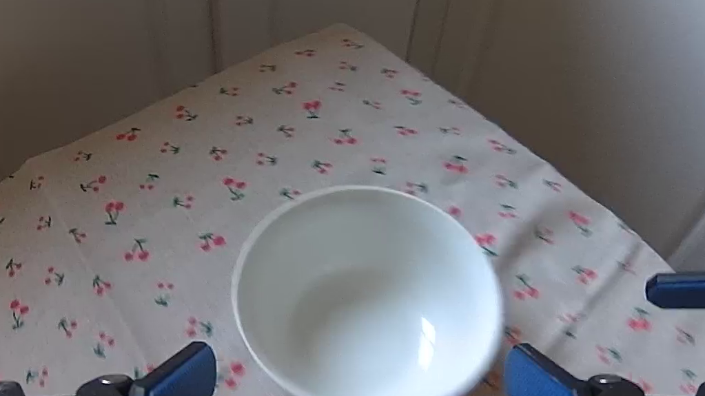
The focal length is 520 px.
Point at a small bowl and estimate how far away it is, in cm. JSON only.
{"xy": [365, 299], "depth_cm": 26.1}
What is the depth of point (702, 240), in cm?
62.8
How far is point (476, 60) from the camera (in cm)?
79.0
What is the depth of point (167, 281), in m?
0.256
